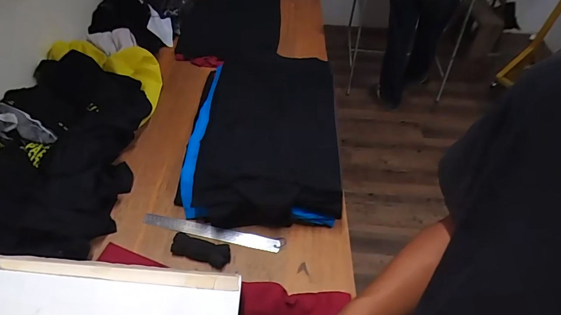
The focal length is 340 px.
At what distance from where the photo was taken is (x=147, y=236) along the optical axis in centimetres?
77.6

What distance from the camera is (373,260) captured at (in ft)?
5.347

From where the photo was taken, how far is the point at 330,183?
0.791 metres

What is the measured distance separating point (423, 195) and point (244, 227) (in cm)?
140.3

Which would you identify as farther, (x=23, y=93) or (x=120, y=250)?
(x=23, y=93)

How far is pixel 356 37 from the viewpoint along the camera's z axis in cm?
275.8

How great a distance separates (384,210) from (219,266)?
1262mm

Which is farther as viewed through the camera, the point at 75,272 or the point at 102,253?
the point at 102,253

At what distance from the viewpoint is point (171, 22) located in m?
1.247

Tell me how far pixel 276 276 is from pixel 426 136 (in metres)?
1.742

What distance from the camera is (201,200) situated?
75.2cm

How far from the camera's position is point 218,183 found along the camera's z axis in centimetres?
76.3

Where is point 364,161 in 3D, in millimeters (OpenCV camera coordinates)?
(477, 24, 1971)

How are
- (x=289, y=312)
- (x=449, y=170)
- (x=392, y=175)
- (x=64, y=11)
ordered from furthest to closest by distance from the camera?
1. (x=392, y=175)
2. (x=64, y=11)
3. (x=289, y=312)
4. (x=449, y=170)

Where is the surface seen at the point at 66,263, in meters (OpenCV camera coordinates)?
(-0.362, 0.179, 0.569)

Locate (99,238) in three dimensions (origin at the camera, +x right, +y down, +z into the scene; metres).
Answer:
(-0.404, 0.181, 0.753)

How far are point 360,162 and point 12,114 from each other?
161.0cm

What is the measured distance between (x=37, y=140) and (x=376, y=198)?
154.3 centimetres

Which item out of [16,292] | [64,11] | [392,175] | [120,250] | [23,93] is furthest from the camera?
[392,175]

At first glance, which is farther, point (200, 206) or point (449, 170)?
point (200, 206)

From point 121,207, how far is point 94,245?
0.113m

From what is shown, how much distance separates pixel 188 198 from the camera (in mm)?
810

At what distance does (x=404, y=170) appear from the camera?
199.2 centimetres
